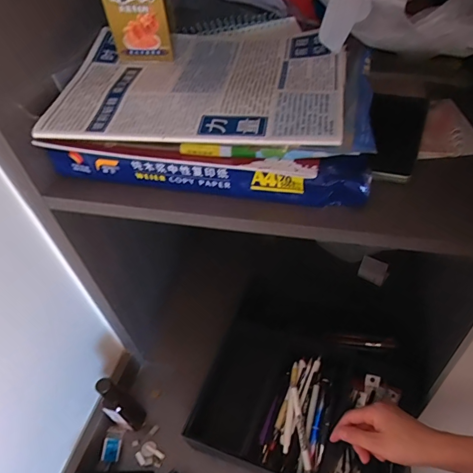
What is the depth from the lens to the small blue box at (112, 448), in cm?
61.2
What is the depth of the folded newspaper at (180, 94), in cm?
42.9
